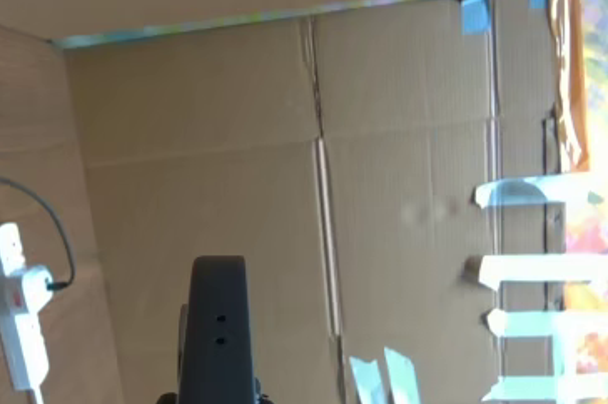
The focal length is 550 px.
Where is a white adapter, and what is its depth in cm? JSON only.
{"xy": [20, 294], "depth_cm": 62.4}
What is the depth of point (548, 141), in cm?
94.0
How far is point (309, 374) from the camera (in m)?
1.055
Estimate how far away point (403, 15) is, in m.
0.915
